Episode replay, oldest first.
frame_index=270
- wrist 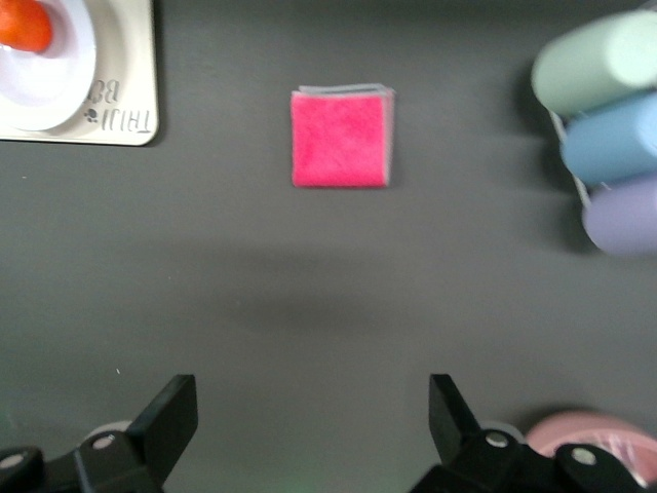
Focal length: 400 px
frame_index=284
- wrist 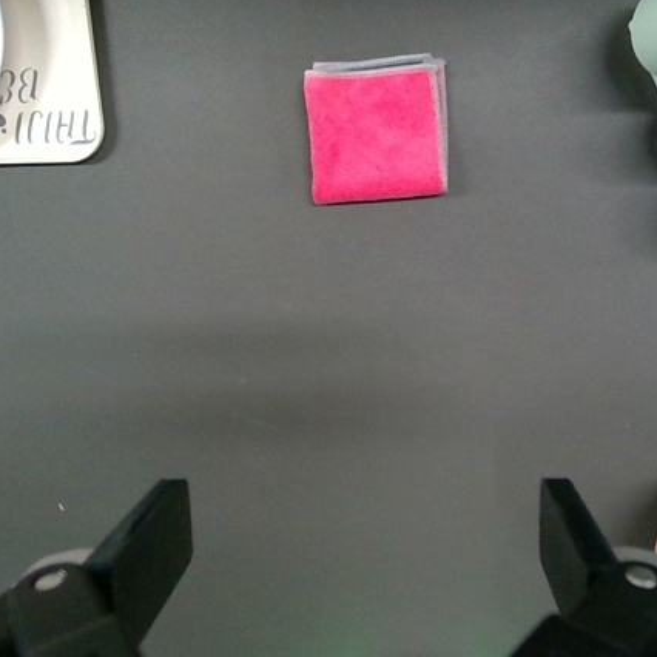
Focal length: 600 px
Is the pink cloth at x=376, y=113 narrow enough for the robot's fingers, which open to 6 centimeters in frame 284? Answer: No.
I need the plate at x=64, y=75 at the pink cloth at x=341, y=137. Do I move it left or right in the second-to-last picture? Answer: right
